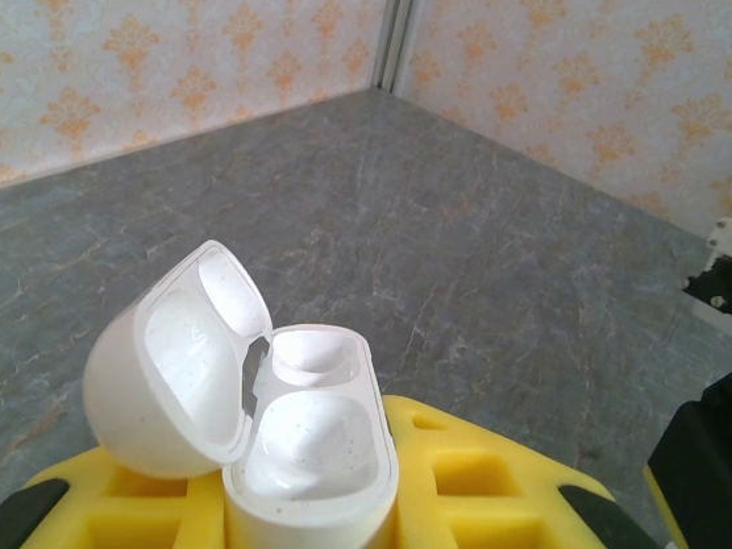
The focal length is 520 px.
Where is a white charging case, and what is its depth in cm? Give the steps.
Position in the image: (195, 391)
Edges: (123, 313), (390, 510)
Span in the image = sqrt((390 - 123)^2 + (510 - 313)^2) = 332 px
True span ≈ 3.9 cm
Depth = focal length * true span / span in the image = 520 * 3.9 / 332 = 6.1 cm
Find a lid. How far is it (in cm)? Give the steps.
Position in the image: (171, 370)
Edges: (130, 308), (247, 440)
Span in the image = sqrt((247 - 130)^2 + (440 - 308)^2) = 176 px
True span ≈ 2.2 cm
Depth = focal length * true span / span in the image = 520 * 2.2 / 176 = 6.5 cm
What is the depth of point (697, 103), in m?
0.56
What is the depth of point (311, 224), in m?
0.47
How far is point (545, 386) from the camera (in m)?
0.35
